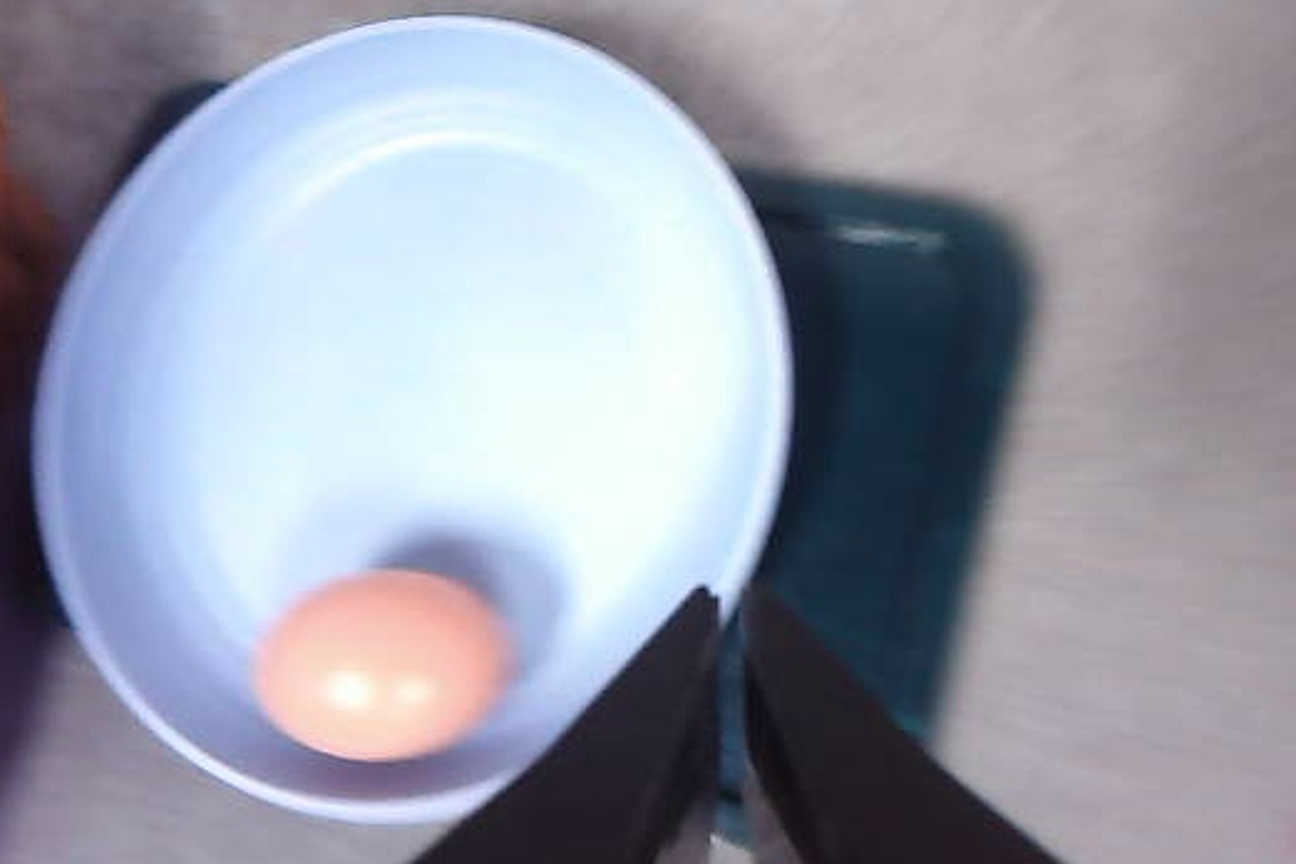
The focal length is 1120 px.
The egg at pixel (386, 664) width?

5.9cm

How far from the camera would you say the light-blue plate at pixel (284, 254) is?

31.5cm

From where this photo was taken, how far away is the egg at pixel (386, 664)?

25.5cm

